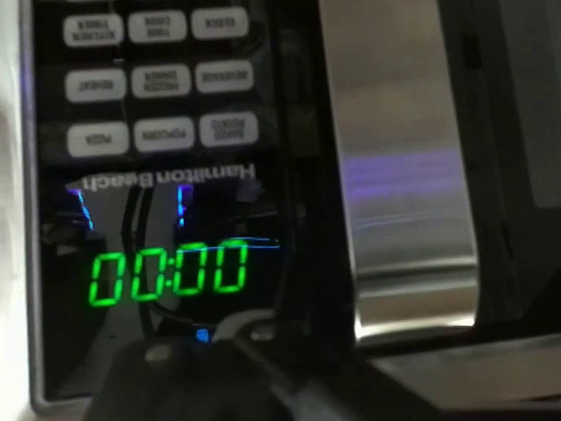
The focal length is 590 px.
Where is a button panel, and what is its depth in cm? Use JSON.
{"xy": [160, 79], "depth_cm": 17.7}
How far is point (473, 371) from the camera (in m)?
0.171
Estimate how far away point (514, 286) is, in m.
0.176
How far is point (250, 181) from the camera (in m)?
0.174
